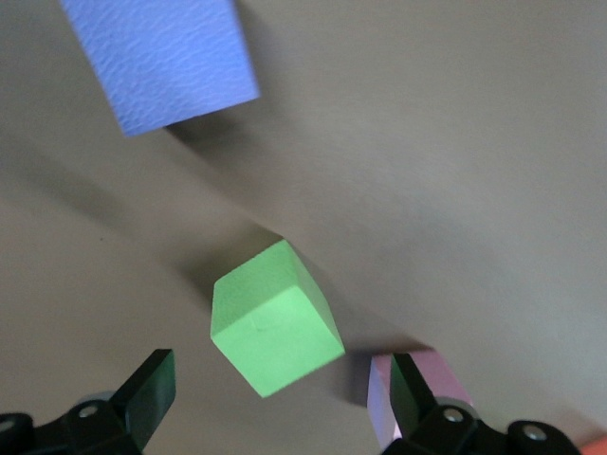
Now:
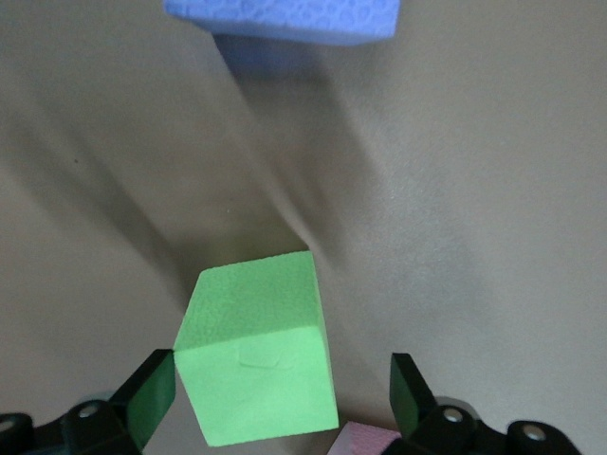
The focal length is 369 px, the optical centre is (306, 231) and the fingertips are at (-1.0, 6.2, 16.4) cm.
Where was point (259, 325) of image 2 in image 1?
[260, 299]
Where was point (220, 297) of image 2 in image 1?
[231, 293]
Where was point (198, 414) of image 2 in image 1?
[245, 375]
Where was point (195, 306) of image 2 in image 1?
[217, 305]
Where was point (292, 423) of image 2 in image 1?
[311, 360]
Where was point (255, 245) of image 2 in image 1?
[245, 248]
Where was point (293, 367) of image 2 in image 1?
[293, 319]
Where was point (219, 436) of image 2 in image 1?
[266, 387]
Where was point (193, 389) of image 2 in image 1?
[234, 357]
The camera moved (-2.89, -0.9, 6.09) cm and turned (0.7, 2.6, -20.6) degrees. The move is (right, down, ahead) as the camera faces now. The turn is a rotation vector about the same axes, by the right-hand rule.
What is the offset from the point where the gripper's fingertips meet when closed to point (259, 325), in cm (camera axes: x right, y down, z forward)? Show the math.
Match in image 1: (260, 299)
Lens distortion: small
With the camera's turn undone = (260, 299) rotated by (-0.7, -2.6, 20.6) degrees = (221, 280)
Shift in y = 280 - 325 = -45 px
Pixels from centre = 280 - 231 = 49 px
Depth = (focal length * move down - pixels from centre * move ahead) / shift = (369 * (-0.9) - 49 * 6.09) / (-45) = (-332.1 - 298.41) / (-45) = -630.51 / (-45) = 14.0 cm
Right of the camera = (x - centre x) * depth / focal length = (259 - 306) * 14.0 / 369 = -1.8 cm
Down from the camera = (y - centre y) * depth / focal length = (325 - 231) * 14.0 / 369 = 3.6 cm
From the fingertips = (right, down, depth) - fingertips = (-1.8, 3.6, 14.0) - (-1.0, 6.2, 16.4) = (-0.8, -2.6, -2.4) cm
If I closed now, would that point be between the fingertips? no
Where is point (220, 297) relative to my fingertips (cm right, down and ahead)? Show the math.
Match in image 1: (231, 293)
Lens distortion: small
With the camera's turn undone = (231, 293) rotated by (-0.7, -2.6, 20.6) degrees = (195, 265)
Shift in y = 265 - 297 = -32 px
Pixels from centre = 265 - 231 = 34 px
Depth = (focal length * move down - pixels from centre * move ahead) / shift = (369 * (-0.9) - 34 * 6.09) / (-32) = (-332.1 - 207.06) / (-32) = -539.16 / (-32) = 16.8 cm
Right of the camera = (x - centre x) * depth / focal length = (220 - 306) * 16.8 / 369 = -3.9 cm
Down from the camera = (y - centre y) * depth / focal length = (297 - 231) * 16.8 / 369 = 3.0 cm
From the fingertips = (right, down, depth) - fingertips = (-3.9, 3.0, 16.8) - (-1.0, 6.2, 16.4) = (-2.9, -3.2, 0.4) cm
If I closed now, would that point be between the fingertips? no
